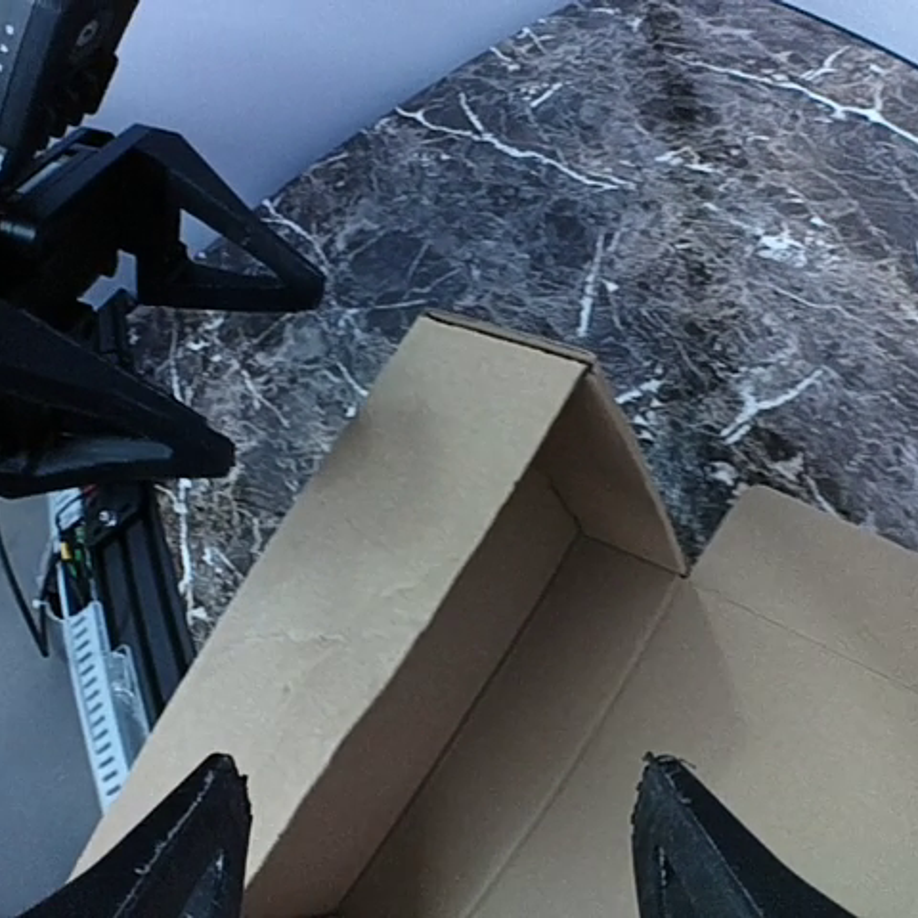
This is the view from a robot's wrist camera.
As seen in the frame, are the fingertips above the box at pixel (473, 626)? no
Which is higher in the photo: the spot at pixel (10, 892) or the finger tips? the finger tips
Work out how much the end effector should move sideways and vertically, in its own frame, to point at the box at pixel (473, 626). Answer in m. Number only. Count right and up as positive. 0.013, -0.105
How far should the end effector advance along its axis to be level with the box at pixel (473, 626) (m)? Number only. 0.167
